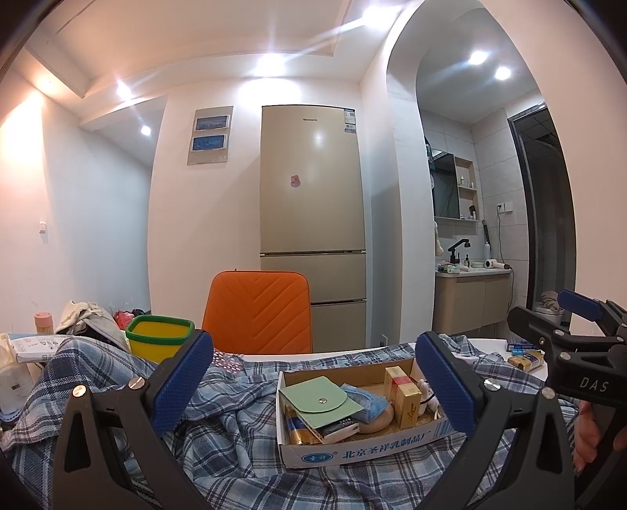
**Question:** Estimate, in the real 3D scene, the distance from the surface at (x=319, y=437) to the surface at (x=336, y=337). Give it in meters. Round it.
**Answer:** approximately 0.99 m

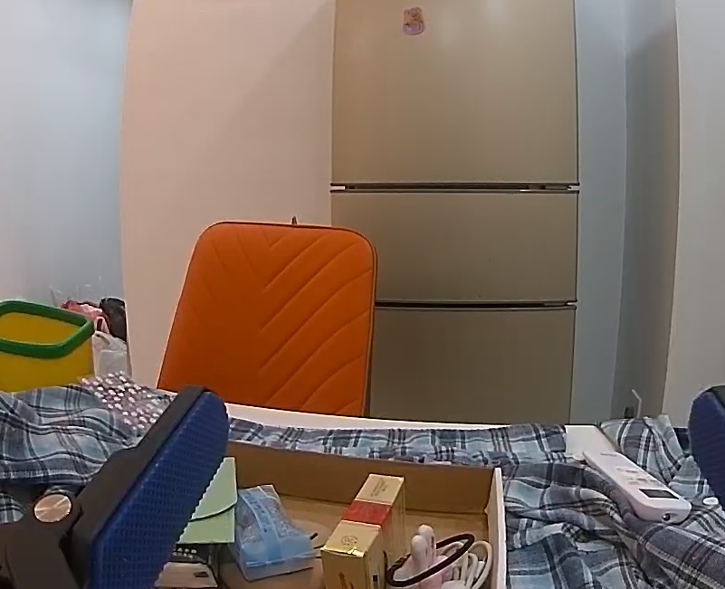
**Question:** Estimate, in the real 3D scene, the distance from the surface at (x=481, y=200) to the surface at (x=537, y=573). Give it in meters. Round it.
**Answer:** approximately 0.89 m

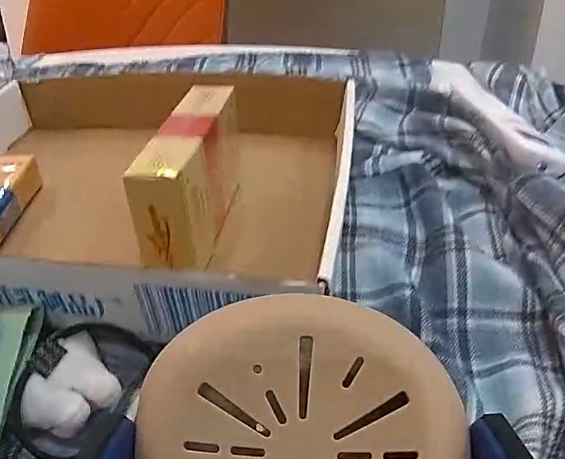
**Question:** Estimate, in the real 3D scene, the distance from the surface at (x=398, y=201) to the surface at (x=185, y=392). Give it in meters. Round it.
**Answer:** approximately 0.19 m

